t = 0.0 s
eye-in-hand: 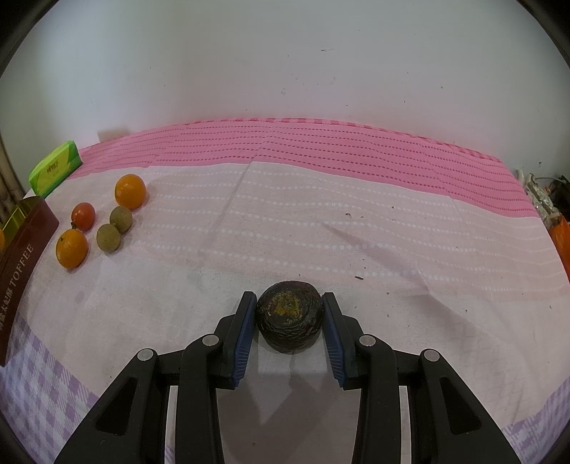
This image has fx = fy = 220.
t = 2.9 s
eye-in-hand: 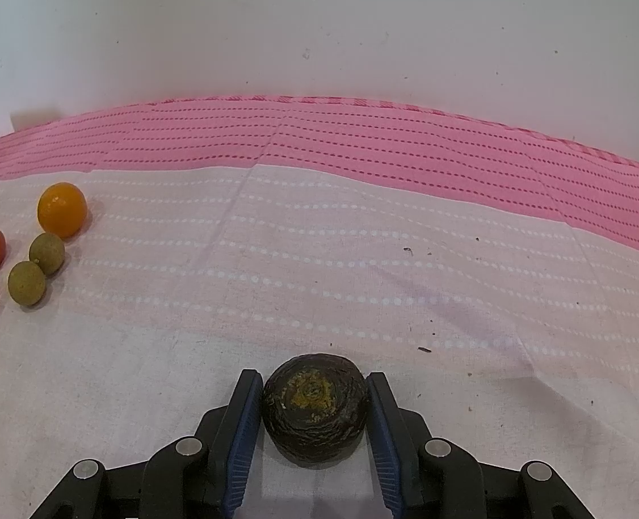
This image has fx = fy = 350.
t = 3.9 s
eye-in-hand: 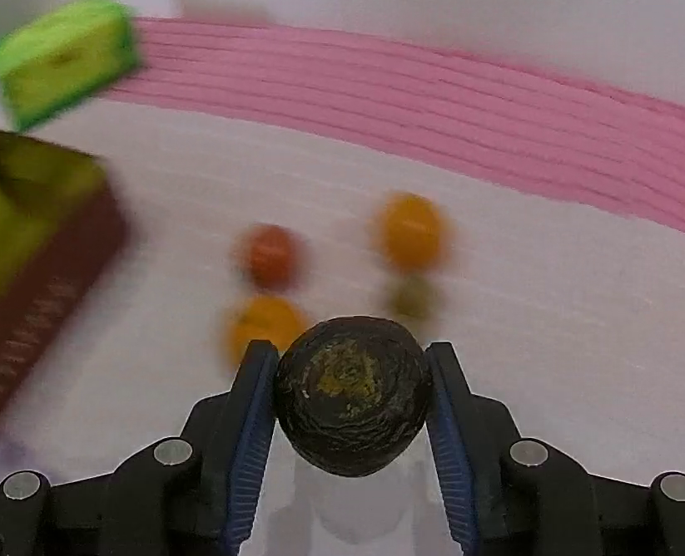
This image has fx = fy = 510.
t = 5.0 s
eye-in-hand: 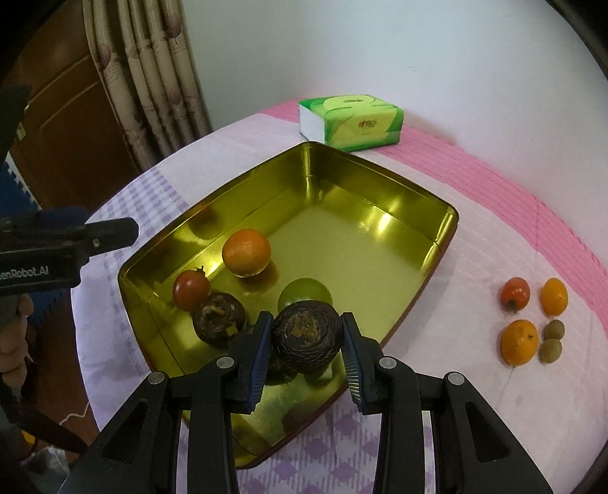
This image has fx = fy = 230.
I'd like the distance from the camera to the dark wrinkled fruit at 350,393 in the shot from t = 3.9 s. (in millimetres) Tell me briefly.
Looks like 106 millimetres.
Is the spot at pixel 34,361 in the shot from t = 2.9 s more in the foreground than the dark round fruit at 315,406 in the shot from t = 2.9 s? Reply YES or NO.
NO
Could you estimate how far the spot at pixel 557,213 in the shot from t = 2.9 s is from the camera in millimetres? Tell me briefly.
I'd say 220 millimetres.
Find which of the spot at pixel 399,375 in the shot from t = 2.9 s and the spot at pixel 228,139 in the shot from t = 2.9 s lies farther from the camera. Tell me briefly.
My answer is the spot at pixel 228,139 in the shot from t = 2.9 s.
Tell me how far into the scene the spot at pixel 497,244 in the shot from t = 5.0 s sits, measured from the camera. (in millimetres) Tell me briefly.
I'd say 193 millimetres.
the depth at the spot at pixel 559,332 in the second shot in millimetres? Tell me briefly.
Close to 146 millimetres.
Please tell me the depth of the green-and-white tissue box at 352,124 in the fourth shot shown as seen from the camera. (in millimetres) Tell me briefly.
267 millimetres, roughly.
